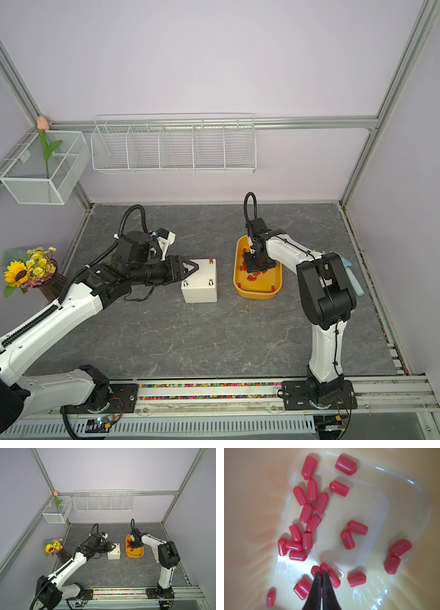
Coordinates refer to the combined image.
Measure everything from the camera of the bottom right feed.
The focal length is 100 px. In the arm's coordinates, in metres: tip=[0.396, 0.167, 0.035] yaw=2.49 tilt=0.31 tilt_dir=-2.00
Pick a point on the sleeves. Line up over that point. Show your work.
Sleeves: at (307, 510)
Going straight down, the gripper lands at: (322, 568)
Gap right in the picture ≈ -0.015 m
Gap up in the picture ≈ 0.061 m
Picture right, in the arm's axes = (cos(yaw), sin(yaw)) = (cos(2.49), sin(2.49)) = (-0.795, 0.606)
Picture up, in the arm's axes = (-sin(yaw), cos(yaw)) = (-0.606, -0.795)
Move = gap right · picture right + gap up · picture up = -0.015 · (-0.795, 0.606) + 0.061 · (-0.606, -0.795) = (-0.025, -0.058) m
Goal = tip + move = (0.396, 0.167) + (-0.025, -0.058) = (0.371, 0.109) m
Distance to move = √((-0.025)² + (-0.058)²) = 0.063 m
Lined up already (within 0.02 m)? 0.063 ≥ 0.02, so no
